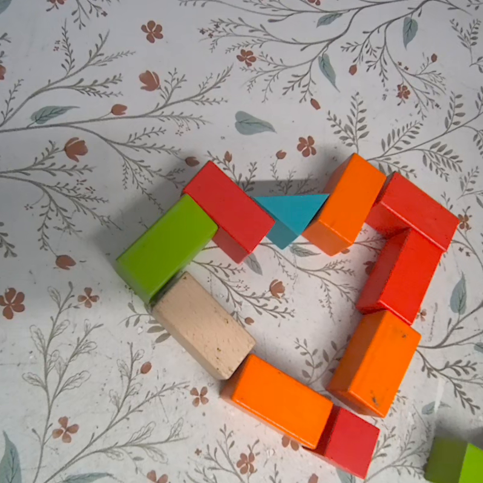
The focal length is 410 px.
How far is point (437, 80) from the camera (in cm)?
35.5
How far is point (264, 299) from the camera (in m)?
0.284
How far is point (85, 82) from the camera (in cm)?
28.8
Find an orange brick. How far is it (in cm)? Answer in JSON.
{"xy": [384, 341], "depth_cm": 26.4}
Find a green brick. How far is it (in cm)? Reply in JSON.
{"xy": [465, 469], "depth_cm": 25.8}
